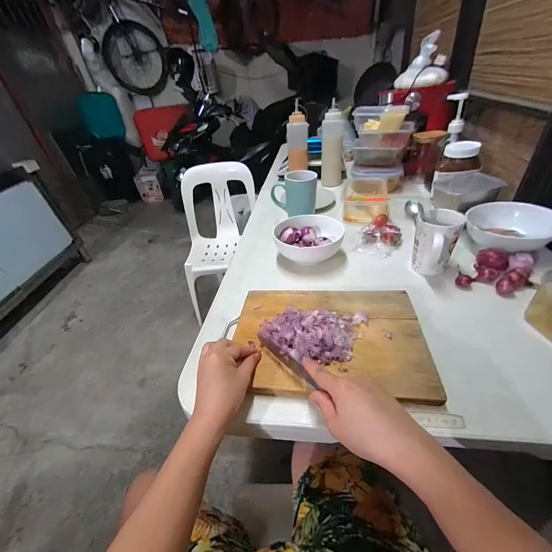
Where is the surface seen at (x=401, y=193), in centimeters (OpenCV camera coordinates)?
(43.9, -28.8, 90.3)

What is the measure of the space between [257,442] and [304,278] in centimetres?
74.7

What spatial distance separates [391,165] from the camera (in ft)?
2.999

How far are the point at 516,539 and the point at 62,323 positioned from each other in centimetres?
200.7

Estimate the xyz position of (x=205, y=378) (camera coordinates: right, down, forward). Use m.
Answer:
(-0.094, 0.137, 0.345)

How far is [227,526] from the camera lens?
1.526 feet

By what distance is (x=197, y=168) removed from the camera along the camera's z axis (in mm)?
1340

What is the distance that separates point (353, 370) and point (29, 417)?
1509 mm

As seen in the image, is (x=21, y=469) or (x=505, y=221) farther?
(x=21, y=469)

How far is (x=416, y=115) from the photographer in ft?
3.027

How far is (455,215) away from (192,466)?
61.6cm

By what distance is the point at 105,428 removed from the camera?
1.063 metres

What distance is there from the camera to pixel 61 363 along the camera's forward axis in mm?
1360

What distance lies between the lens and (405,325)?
1.398ft

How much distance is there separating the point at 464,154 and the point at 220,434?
2.908 feet

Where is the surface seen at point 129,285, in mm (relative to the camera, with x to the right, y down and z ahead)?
(-1000, 70, 1782)

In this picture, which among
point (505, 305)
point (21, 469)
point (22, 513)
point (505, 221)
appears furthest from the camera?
point (21, 469)

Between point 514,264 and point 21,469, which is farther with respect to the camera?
point 21,469

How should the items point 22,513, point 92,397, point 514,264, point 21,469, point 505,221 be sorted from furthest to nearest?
point 92,397 > point 21,469 > point 22,513 > point 505,221 > point 514,264

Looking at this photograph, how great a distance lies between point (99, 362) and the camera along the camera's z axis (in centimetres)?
134.5

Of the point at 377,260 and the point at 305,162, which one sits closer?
the point at 377,260

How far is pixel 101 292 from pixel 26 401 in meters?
0.695

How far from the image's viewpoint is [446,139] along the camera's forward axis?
79.2 cm
